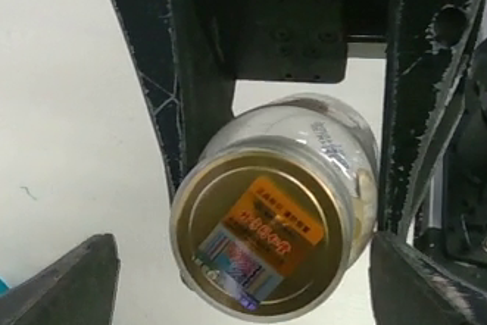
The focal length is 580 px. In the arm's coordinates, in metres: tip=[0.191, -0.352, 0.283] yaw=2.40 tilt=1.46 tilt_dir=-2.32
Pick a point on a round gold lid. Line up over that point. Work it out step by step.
Round gold lid: at (259, 225)
Spot straight below the gripper: (240, 243)
Gap right in the picture: about 0.002 m
Gap up in the picture: about -0.010 m (measured parallel to the ground, though from here the point appears above the landing spot)
Picture right, in the arm's axes = (cos(yaw), sin(yaw)) = (cos(2.40), sin(2.40)) = (-0.737, 0.675)
Picture up, in the arm's axes = (-sin(yaw), cos(yaw)) = (-0.675, -0.737)
Move = gap right * picture right + gap up * picture up = 0.002 * (-0.737, 0.675) + (-0.010) * (-0.675, -0.737) = (0.005, 0.009) m
Target = tip + move = (0.191, -0.352) + (0.005, 0.009) = (0.196, -0.343) m
Length of the move = sqrt(0.005^2 + 0.009^2) = 0.010 m
Already lined up (within 0.02 m)? 0.010 < 0.02, so yes
